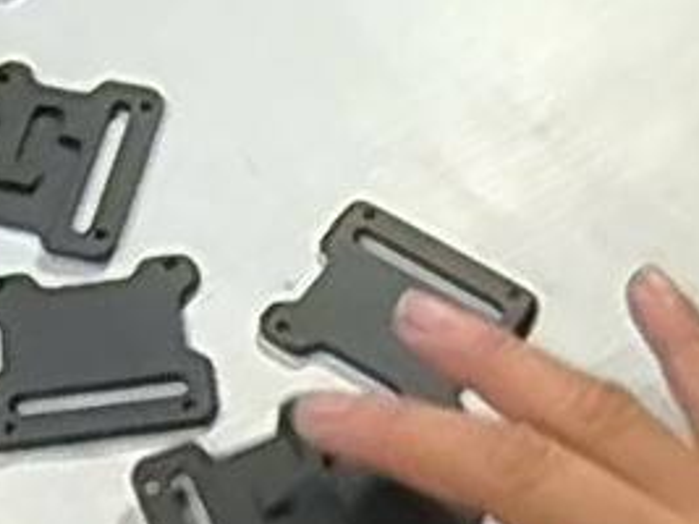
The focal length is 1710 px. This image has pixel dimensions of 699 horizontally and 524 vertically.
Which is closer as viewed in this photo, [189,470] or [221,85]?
[189,470]

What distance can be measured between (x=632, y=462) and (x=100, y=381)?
11.9 centimetres

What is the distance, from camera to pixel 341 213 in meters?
0.40

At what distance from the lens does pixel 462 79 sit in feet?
1.43

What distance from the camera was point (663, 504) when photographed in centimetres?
32.4

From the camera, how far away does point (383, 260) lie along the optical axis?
39.9 centimetres

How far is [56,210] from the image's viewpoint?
15.80 inches

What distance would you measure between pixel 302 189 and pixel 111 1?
7.6 cm

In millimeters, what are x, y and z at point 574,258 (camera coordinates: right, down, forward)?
(53, -1, 404)

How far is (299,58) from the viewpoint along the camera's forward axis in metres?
0.43

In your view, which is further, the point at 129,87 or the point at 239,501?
the point at 129,87

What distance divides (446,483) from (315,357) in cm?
6.2

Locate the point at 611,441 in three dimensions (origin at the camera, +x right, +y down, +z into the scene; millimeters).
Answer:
(50, 34, 332)

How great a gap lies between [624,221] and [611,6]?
0.07m

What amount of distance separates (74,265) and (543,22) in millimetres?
140

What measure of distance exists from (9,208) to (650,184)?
0.15m

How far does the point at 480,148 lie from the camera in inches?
16.68

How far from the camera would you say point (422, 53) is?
441 millimetres

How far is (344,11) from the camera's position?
44.8 cm

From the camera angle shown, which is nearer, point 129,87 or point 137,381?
point 137,381

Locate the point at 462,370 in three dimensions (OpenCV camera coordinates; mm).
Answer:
(23, 22, 345)
